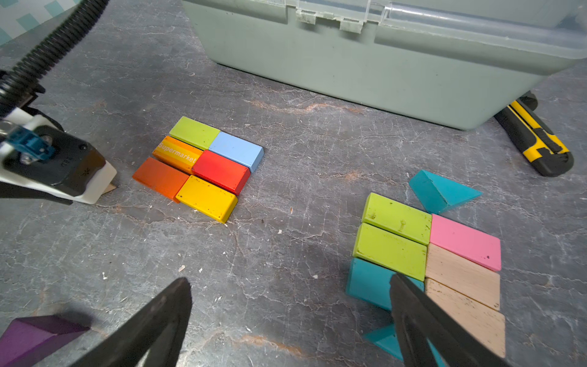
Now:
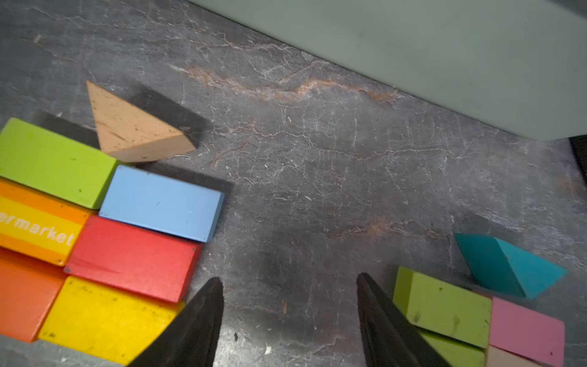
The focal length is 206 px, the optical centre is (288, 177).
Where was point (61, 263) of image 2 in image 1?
[189, 169]
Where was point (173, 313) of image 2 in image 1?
[233, 194]
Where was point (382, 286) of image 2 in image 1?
[356, 208]
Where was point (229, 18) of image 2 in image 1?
[273, 79]
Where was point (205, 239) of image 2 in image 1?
[250, 166]
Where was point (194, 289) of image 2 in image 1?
[243, 195]
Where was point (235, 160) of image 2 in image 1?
[270, 138]
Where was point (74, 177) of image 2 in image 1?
[199, 137]
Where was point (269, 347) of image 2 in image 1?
[280, 230]
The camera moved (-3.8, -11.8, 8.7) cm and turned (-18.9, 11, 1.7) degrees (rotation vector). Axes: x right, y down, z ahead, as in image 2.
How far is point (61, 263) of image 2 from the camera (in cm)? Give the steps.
In image 1: (189, 169)
Lens distortion: small
Without the rotation = (189, 169) rotated by (18.9, -11, -1.7) degrees = (123, 96)
Shift in y = 96 - 263 = -167 px
Pixels from centre = 96 - 177 = -81 px
Depth = (focal length * move down - pixels from centre * move ahead) / shift = (206 * (-11.8) - (-81) * 8.7) / (-167) = (-2430.8 - (-704.7)) / (-167) = -1726.1 / (-167) = 10.3 cm
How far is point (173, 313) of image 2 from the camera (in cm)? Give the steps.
In image 1: (233, 194)
Lens distortion: small, but non-square pixels can throw off triangulation
Depth by eye ~ 11.2 cm
